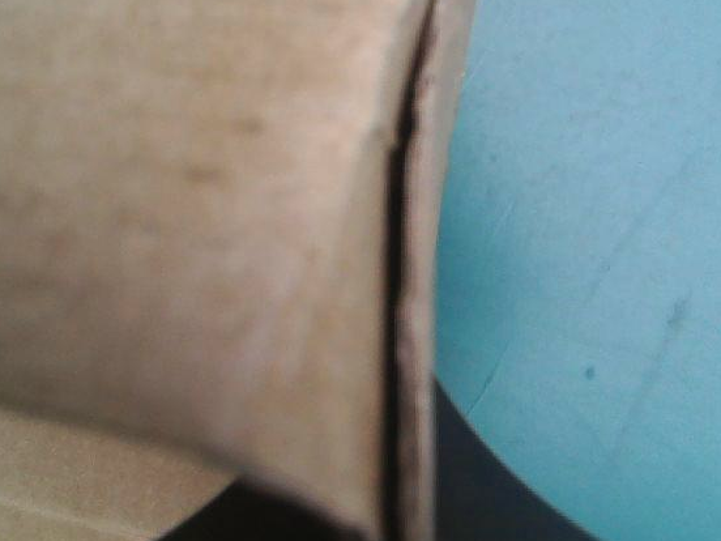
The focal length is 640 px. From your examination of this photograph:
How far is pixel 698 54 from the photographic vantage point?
23.0 cm

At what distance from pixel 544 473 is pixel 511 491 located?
0.635ft

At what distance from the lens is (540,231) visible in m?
0.245

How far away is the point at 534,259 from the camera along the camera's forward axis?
24.6 centimetres

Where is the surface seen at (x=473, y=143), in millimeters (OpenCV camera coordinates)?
(43, -49, 243)

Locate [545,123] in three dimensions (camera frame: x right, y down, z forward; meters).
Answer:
(0.069, -0.055, 0.239)

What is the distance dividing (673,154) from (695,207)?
21mm

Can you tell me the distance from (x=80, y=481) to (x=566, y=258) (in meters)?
0.188

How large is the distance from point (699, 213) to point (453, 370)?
108 mm

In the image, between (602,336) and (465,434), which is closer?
(465,434)

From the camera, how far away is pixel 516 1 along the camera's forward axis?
0.235 m

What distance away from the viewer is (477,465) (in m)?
0.083

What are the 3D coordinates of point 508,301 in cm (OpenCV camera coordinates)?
(5.7, 1.2, 24.9)

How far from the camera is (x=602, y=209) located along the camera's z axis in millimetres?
241

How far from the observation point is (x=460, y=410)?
25.7 centimetres

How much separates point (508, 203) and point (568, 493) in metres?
0.114

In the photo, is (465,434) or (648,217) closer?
(465,434)

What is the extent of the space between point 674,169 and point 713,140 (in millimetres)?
17

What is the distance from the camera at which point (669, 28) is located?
9.03 inches

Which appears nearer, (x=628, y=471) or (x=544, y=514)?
(x=544, y=514)

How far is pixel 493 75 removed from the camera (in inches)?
9.41
